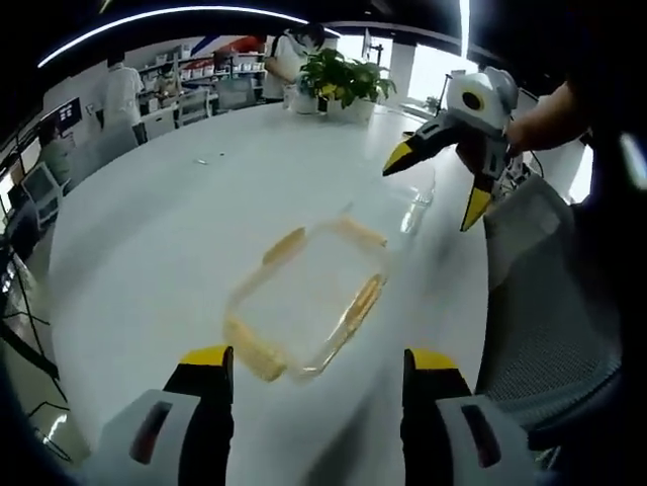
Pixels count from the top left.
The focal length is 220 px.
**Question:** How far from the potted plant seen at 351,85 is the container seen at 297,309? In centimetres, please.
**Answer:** 80.6 cm

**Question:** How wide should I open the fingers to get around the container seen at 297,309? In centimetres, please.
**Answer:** 11.1 cm

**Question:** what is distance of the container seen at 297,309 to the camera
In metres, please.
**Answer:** 0.196 m

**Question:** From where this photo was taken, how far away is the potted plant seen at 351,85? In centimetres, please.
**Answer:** 62.4 cm

